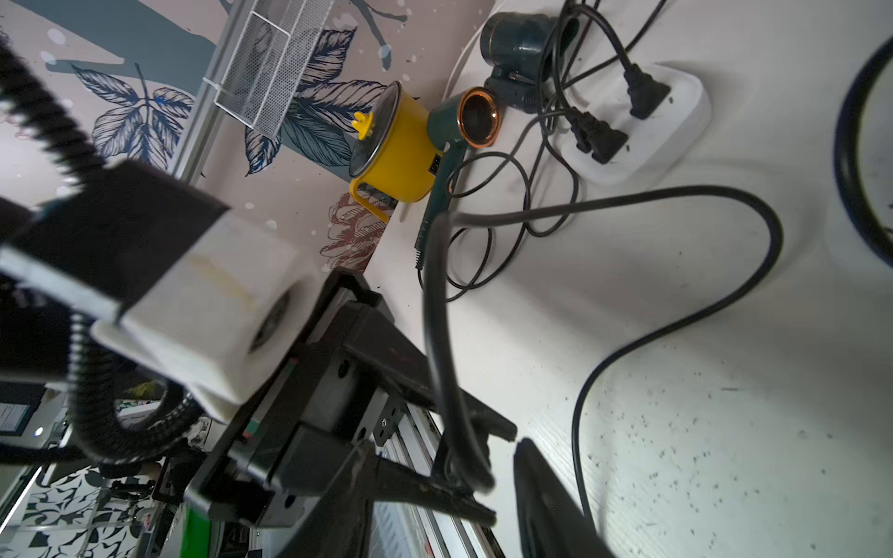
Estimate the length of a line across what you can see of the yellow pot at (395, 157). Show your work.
Actual span ≈ 16.8 cm
Edge pixels: (350, 188), (426, 123)
Span in the image = √((426 - 350)² + (188 - 123)²) = 100 px
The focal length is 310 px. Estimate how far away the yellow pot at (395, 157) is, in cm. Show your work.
Distance = focal length · actual span / span in the image = 310 · 16.8 / 100 = 52.1 cm
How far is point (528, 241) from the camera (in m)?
0.355
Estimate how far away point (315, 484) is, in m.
0.112
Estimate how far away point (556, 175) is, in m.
0.353
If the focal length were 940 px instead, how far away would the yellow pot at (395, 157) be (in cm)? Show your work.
Distance = focal length · actual span / span in the image = 940 · 16.8 / 100 = 157.9 cm
